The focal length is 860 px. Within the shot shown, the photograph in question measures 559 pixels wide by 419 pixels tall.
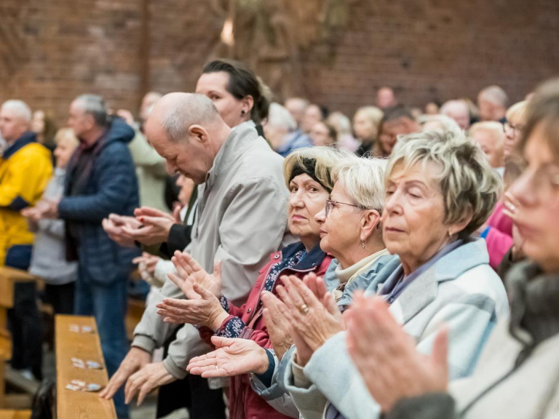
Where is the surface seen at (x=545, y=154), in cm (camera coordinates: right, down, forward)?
(40, -8, 130)

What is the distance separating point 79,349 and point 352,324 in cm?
311

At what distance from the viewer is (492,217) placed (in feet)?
12.1

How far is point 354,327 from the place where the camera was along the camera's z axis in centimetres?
142

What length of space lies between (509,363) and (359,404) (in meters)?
0.57

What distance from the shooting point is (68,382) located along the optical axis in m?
3.65

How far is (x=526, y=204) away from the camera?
4.33ft

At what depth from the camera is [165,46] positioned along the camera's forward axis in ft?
40.0

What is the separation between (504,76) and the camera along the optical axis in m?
14.4

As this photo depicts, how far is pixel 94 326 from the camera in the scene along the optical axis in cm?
488

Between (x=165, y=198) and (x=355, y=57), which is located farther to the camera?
(x=355, y=57)

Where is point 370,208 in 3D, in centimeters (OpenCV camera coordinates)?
(28, 0, 264)

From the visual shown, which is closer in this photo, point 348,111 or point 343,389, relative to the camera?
point 343,389

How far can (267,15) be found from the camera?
1235 cm

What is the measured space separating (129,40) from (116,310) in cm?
708

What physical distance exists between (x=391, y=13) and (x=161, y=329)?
429 inches

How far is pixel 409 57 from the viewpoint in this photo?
13.8 m

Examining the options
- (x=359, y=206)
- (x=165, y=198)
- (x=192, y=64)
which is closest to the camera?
(x=359, y=206)

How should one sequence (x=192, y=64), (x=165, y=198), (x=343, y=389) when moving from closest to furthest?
(x=343, y=389)
(x=165, y=198)
(x=192, y=64)

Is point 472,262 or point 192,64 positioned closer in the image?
point 472,262

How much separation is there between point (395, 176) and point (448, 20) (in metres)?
12.5

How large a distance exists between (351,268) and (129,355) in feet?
4.41

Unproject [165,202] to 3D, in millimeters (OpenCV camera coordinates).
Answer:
(-917, -56, 6901)
